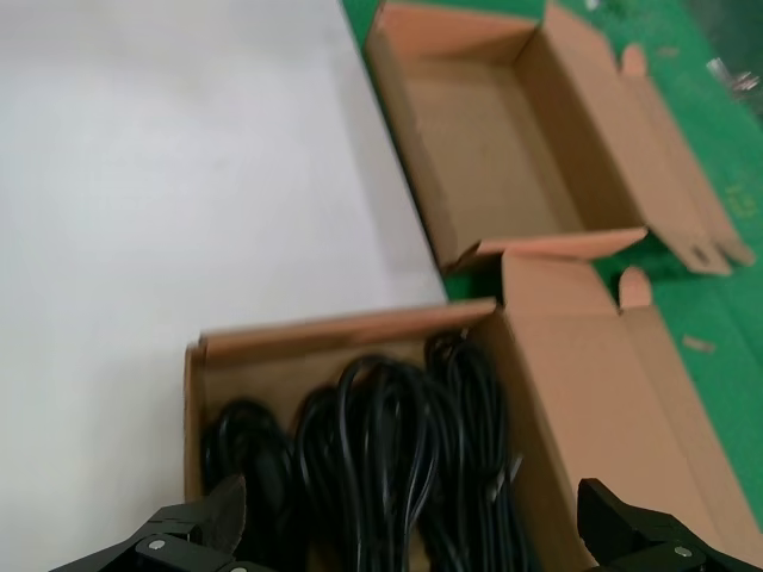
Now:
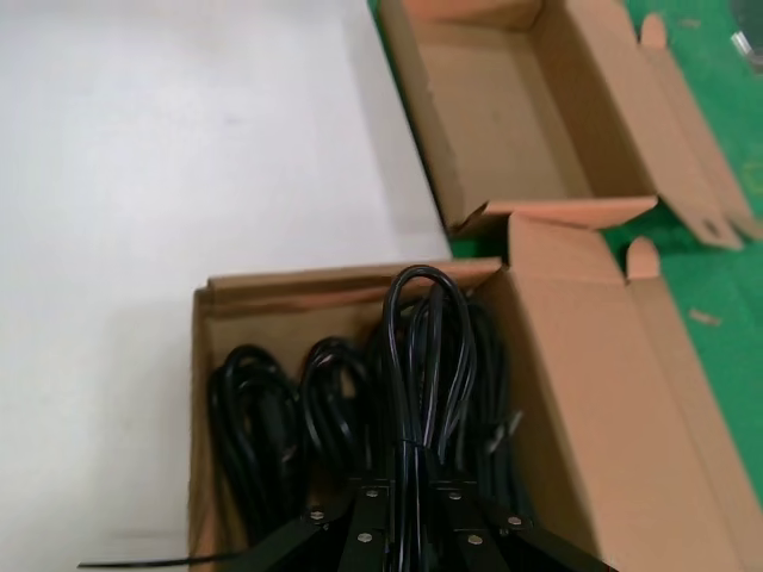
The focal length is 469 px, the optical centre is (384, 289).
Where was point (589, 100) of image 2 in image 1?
[575, 132]
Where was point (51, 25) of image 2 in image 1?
[39, 76]
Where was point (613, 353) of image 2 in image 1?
[610, 386]
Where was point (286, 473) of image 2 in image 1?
[284, 533]
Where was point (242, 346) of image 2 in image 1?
[236, 399]
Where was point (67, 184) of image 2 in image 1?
[54, 237]
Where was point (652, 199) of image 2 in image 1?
[642, 230]
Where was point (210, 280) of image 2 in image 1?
[202, 337]
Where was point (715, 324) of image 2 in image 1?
[709, 351]
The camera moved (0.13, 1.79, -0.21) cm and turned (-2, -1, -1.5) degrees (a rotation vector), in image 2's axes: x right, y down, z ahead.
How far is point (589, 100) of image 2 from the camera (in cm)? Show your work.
In image 1: (575, 132)
Lens distortion: small
Without the rotation = (575, 132) rotated by (2, 1, 1.5) degrees = (591, 118)
Shift in y = 118 − 100 = 18 px
Pixels from centre = 118 − 289 = -171 px
Depth = (focal length × move down − pixels from centre × move ahead) ÷ shift = (469 × 1.79 − (-171) × (-0.21)) ÷ 18 = (839.51 − 35.91) ÷ 18 = 803.6 ÷ 18 = 44.6 cm
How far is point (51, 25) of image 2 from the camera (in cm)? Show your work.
In image 1: (39, 76)
Lens distortion: small
Without the rotation = (39, 76) rotated by (2, 1, 1.5) degrees = (52, 50)
Shift in y = 50 − 25 = 25 px
Pixels from centre = 50 − 289 = -239 px
Depth = (focal length × move down − pixels from centre × move ahead) ÷ shift = (469 × 1.79 − (-239) × (-0.21)) ÷ 25 = (839.51 − 50.19) ÷ 25 = 789.32 ÷ 25 = 31.6 cm
